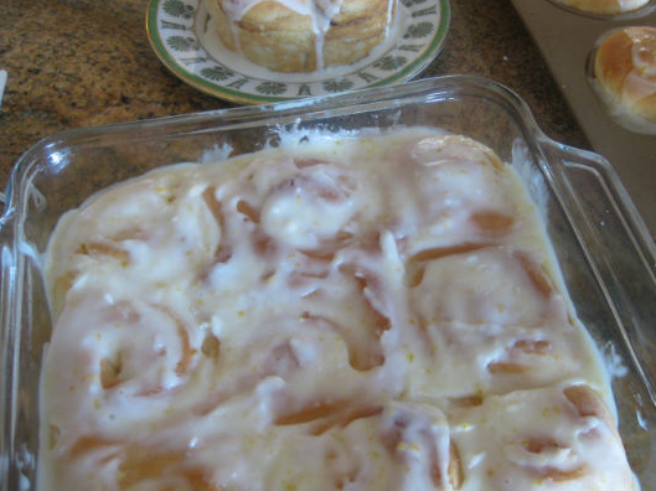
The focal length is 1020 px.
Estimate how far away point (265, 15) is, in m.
0.487
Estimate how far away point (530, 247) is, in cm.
39.6
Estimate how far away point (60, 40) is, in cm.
53.5
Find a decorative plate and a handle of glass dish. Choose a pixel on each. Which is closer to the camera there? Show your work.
Decorative plate: at (268, 86), depth ≈ 49.1 cm
Handle of glass dish: at (633, 277), depth ≈ 38.2 cm
Compare the depths: 38.2 < 49.1
Closer to the camera: handle of glass dish
